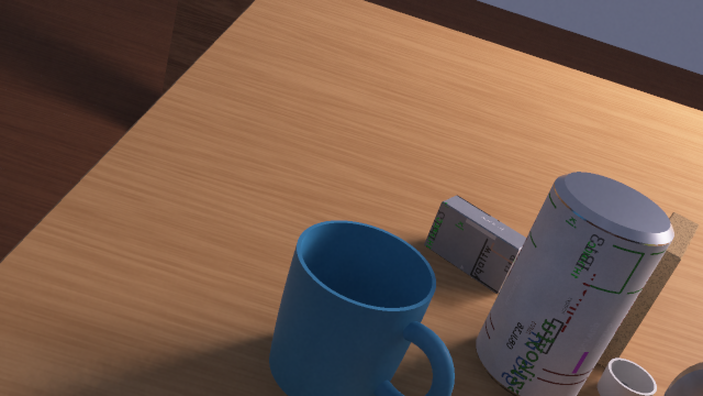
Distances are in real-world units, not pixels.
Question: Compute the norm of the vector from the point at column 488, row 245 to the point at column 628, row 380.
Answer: About 12.1 cm

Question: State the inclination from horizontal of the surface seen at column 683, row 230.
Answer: About 0 degrees

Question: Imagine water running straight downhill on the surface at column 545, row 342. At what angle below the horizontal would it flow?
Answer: About 90 degrees

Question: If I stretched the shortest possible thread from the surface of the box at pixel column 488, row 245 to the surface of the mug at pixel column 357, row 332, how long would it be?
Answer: About 12.4 cm

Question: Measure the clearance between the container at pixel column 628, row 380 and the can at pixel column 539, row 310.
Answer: About 1.4 cm

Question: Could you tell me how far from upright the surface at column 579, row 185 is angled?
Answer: About 90 degrees

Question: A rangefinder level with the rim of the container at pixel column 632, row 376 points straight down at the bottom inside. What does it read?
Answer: About 1.5 cm

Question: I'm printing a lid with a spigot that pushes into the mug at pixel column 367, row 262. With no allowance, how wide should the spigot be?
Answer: About 6.7 cm

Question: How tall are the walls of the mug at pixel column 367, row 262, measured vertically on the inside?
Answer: About 7.0 cm

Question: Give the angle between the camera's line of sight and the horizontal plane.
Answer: About 28 degrees

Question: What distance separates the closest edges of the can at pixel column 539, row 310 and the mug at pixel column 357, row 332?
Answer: About 6.0 cm

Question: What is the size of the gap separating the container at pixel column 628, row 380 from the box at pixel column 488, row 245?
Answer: About 8.6 cm

